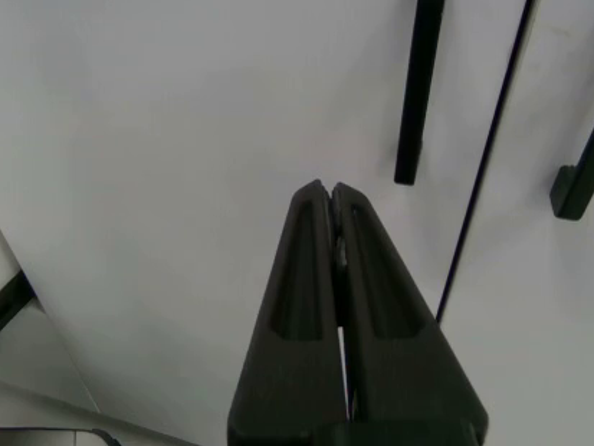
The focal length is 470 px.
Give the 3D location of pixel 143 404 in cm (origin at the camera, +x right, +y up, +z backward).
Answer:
(-19.1, -22.6, -58.9)

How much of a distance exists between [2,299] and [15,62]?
10.49 inches

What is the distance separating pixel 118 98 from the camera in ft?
0.893

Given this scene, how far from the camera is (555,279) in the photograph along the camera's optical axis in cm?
26.7

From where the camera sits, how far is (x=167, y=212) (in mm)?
328

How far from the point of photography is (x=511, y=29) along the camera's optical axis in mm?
188

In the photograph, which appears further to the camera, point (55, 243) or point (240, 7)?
point (55, 243)

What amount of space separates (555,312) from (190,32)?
0.262 m

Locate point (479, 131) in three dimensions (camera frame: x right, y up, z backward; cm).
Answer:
(8.7, 4.3, -22.2)

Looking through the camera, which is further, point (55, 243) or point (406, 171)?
point (55, 243)

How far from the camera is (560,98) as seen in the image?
0.655 ft

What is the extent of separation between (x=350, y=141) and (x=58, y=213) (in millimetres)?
249

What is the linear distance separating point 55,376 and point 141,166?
1.468 feet

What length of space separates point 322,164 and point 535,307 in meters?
0.157

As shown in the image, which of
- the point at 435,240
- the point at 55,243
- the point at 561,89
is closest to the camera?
the point at 561,89

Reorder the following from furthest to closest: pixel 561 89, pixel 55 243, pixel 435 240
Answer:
1. pixel 55 243
2. pixel 435 240
3. pixel 561 89

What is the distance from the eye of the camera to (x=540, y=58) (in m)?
0.191

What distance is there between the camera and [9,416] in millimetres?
670

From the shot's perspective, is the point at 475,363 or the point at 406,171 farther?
the point at 475,363

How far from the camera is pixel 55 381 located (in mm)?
635

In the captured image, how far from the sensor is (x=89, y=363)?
55.4 cm

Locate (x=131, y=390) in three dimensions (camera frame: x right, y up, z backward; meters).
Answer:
(-0.198, -0.200, -0.566)

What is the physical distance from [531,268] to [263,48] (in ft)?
0.622
